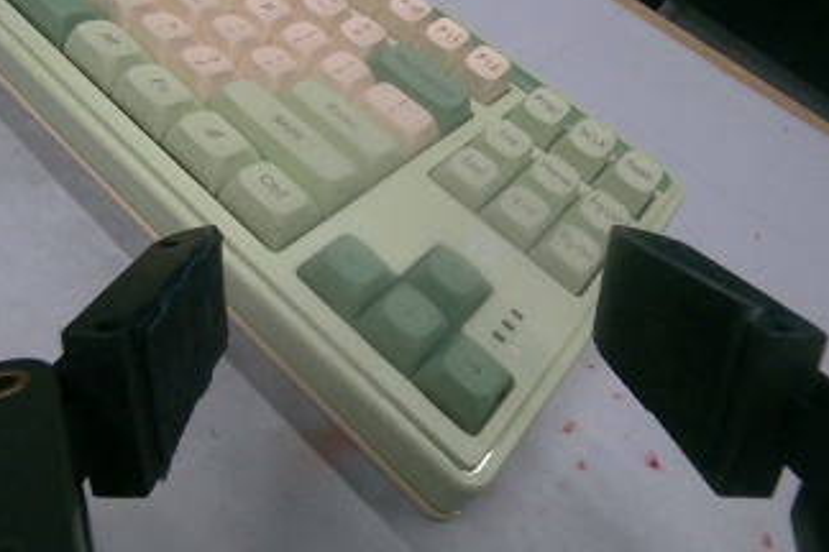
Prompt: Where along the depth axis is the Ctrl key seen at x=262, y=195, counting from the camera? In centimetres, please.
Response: 14.3 centimetres

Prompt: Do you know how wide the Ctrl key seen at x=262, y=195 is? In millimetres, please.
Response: 22 millimetres

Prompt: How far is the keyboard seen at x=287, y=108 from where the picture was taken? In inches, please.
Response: 6.8 inches

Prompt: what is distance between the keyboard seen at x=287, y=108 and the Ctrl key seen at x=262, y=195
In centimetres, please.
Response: 4.1 centimetres

